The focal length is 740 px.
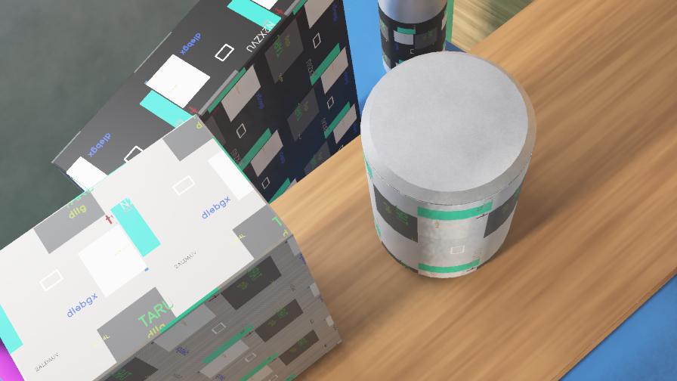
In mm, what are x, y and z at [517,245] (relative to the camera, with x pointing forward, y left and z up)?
(398, -97, -30)

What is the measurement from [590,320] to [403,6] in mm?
337

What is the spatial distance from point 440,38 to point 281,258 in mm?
471

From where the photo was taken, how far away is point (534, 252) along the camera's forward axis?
15.59 inches

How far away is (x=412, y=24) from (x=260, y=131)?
21.9 cm

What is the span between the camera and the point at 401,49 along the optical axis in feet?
2.218

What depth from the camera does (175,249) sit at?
0.241 m

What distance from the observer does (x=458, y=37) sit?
49.22 inches

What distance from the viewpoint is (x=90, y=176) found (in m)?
0.405

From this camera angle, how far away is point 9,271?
0.799 ft

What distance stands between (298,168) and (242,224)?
329 mm

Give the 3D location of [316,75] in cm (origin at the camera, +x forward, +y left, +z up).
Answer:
(51.1, 1.5, 8.0)

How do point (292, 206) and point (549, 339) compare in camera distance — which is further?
point (292, 206)

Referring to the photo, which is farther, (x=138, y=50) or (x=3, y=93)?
(x=138, y=50)

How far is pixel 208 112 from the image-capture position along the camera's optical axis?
16.42 inches

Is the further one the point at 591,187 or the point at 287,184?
the point at 287,184

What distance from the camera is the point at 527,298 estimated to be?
38.6 cm

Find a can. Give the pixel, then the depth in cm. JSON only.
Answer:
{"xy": [446, 159], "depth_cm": 30.2}
